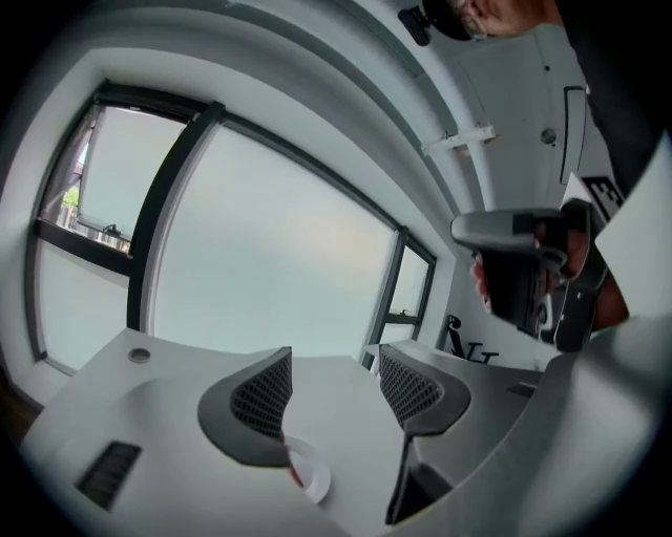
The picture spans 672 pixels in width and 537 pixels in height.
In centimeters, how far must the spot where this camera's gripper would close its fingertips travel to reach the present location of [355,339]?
133.8

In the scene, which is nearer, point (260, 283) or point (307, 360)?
point (307, 360)

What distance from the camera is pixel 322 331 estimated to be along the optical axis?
43.71 inches

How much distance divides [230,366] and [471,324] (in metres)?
3.034

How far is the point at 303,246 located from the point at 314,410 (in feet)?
2.687

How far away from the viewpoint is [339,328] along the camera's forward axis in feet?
3.925

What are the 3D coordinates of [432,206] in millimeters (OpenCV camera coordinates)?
(814, -544, 1181)

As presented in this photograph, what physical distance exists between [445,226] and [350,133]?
1328 millimetres

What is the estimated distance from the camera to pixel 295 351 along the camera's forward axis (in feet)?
3.258

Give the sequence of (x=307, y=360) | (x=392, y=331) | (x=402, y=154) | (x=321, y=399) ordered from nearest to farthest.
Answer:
(x=321, y=399) < (x=307, y=360) < (x=402, y=154) < (x=392, y=331)

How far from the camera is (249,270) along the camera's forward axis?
789mm

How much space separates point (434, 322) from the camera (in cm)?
171.4

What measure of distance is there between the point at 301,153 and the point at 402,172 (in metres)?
0.644

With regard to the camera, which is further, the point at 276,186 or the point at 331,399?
the point at 276,186

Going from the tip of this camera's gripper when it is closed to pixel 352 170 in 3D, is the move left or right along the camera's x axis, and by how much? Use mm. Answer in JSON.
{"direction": "right", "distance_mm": 88}

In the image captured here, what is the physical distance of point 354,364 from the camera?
65.2 cm

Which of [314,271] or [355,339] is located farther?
[355,339]

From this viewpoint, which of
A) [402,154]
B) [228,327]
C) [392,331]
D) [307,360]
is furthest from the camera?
[392,331]

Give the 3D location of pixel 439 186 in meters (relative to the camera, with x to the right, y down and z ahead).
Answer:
(0.788, -0.642, 1.009)

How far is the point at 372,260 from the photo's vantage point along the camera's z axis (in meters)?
1.316

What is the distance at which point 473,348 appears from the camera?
1886 mm

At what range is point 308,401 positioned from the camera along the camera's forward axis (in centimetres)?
36.3

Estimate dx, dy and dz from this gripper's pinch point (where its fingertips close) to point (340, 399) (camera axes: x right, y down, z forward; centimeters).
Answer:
(0.5, 34.3, 29.6)

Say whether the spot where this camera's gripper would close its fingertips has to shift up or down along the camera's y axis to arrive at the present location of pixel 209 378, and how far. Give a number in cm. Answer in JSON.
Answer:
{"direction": "down", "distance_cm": 23.1}

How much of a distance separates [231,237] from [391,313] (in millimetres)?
1430

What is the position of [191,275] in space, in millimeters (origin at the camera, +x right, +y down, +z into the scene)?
(-709, 28, 619)

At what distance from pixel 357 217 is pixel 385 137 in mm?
582
